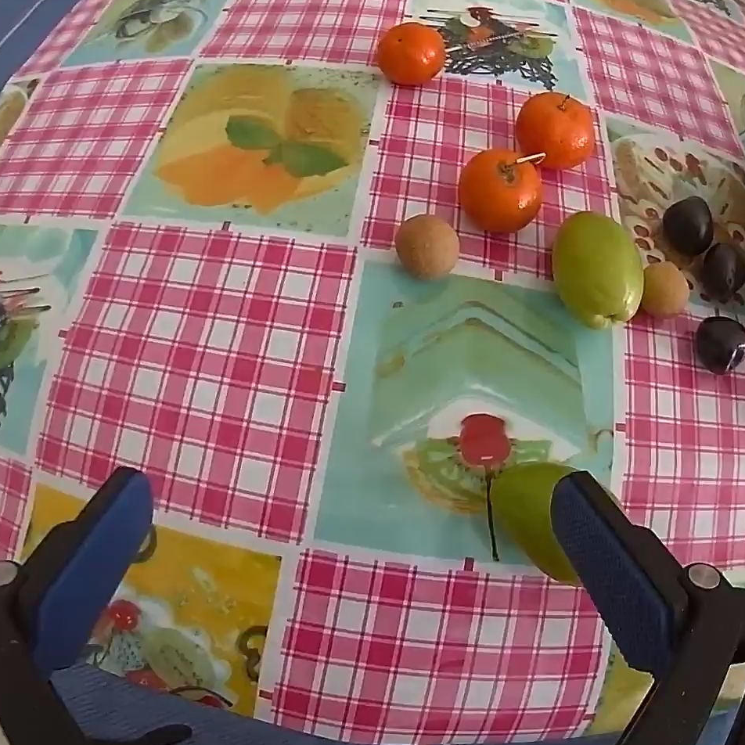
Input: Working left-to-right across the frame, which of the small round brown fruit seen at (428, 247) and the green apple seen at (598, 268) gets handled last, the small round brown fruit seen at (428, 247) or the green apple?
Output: the green apple
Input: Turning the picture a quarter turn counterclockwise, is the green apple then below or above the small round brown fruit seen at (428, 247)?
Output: above
